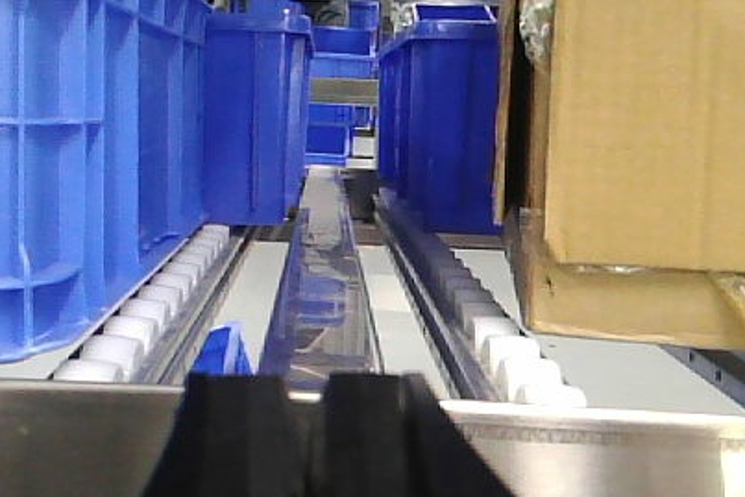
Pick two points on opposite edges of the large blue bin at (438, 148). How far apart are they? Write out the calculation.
Actual span ≈ 17.0 cm
Edge pixels: (437, 229), (440, 20)
Span in the image = √((440 - 437)² + (229 - 20)²) = 209 px
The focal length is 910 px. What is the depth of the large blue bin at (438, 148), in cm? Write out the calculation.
Depth = focal length × actual span / span in the image = 910 × 17.0 / 209 = 74.0 cm
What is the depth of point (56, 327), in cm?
33.6
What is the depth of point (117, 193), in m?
0.423
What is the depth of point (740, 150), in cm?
40.0
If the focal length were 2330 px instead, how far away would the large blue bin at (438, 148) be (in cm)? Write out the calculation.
Depth = focal length × actual span / span in the image = 2330 × 17.0 / 209 = 189.5 cm
